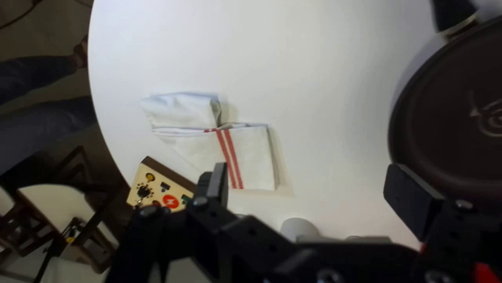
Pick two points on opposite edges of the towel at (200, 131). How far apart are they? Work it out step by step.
Real span: about 29.5 cm
Opposite edges: (142, 100), (275, 172)
Apparent span = sqrt((275 - 142)^2 + (172 - 100)^2) = 151 px
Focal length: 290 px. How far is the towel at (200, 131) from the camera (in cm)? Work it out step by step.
Distance from the camera = focal length * real span / apparent span = 290 * 29.5 / 151 = 56.7 cm
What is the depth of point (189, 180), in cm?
66.3
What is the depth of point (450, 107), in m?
0.401
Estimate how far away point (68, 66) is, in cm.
149.0
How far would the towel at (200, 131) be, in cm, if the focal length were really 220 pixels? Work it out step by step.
Distance from the camera = focal length * real span / apparent span = 220 * 29.5 / 151 = 43.0 cm
